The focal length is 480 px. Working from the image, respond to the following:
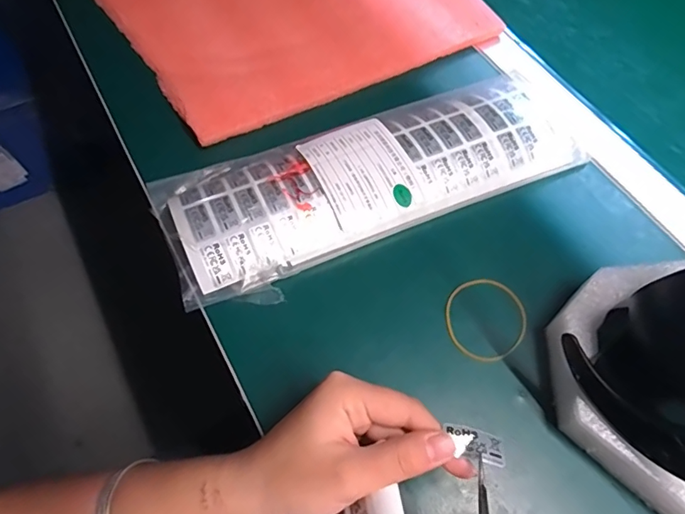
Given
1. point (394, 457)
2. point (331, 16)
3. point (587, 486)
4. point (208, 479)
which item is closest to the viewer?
point (394, 457)

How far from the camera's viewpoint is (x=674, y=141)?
434 millimetres

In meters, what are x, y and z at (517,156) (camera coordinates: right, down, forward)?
(0.145, -0.083, 0.397)

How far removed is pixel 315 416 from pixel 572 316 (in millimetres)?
182

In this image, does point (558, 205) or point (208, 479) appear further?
point (558, 205)

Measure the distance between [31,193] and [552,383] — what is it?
1.321m

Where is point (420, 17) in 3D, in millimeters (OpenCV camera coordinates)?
(80, -243, 488)

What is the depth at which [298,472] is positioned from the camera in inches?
9.54

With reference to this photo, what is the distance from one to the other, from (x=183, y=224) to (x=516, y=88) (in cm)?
31.3

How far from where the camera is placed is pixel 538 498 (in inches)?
11.61

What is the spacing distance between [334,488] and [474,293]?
0.595ft

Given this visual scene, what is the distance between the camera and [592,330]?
309 mm

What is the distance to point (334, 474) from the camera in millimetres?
235

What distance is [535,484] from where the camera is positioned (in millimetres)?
299

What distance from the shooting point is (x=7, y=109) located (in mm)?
1041

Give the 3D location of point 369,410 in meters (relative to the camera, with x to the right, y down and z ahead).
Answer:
(0.014, 0.080, 0.249)

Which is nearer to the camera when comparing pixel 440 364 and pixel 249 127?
pixel 440 364

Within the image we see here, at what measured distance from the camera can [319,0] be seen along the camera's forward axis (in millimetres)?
492

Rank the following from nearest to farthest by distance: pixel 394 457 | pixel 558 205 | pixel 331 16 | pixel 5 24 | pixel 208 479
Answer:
pixel 394 457, pixel 208 479, pixel 558 205, pixel 331 16, pixel 5 24

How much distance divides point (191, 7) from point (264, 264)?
29.8 cm

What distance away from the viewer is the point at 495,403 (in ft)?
1.061

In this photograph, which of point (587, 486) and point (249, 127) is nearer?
point (587, 486)

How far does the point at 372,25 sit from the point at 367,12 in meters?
0.019
